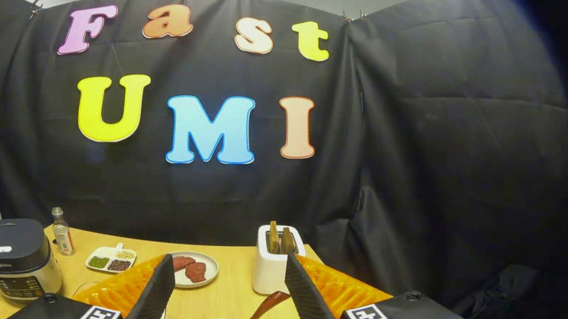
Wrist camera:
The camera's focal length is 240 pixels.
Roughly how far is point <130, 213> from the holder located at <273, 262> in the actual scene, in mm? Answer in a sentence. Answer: distance from point <130, 213> to the holder located at <273, 262> is roughly 647 millimetres
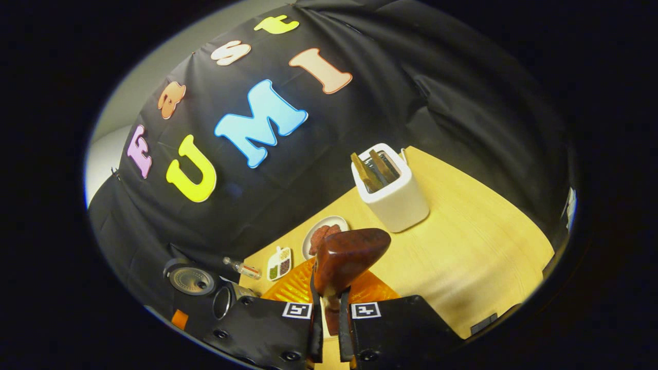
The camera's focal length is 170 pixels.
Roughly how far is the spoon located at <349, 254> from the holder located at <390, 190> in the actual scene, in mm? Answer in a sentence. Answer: distance from the spoon located at <349, 254> to the holder located at <390, 190> is roughly 257 millimetres
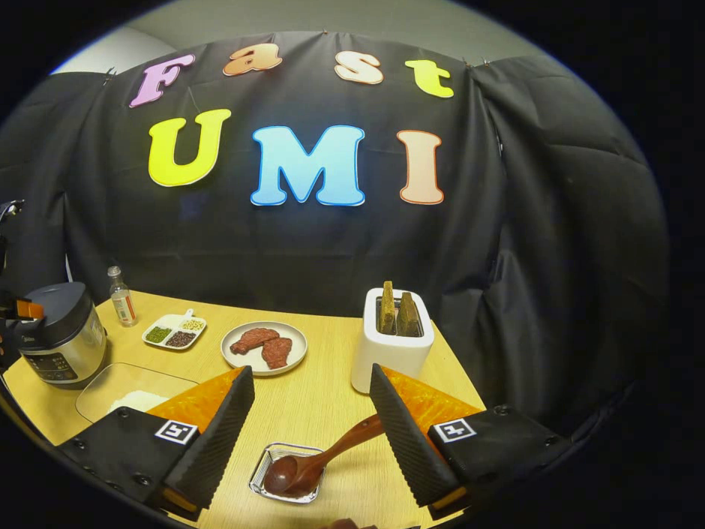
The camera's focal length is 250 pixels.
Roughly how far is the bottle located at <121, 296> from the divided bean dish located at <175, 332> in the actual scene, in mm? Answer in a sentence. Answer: distance from the bottle located at <121, 296> to the divided bean dish located at <175, 332> is roughly 200 millimetres
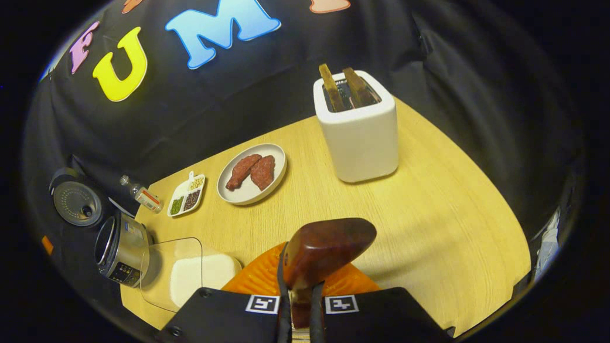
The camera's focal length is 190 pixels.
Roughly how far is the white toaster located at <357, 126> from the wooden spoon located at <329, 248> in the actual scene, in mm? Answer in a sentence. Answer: distance from the white toaster located at <357, 126> to the wooden spoon located at <329, 248> is roughly 217 millimetres
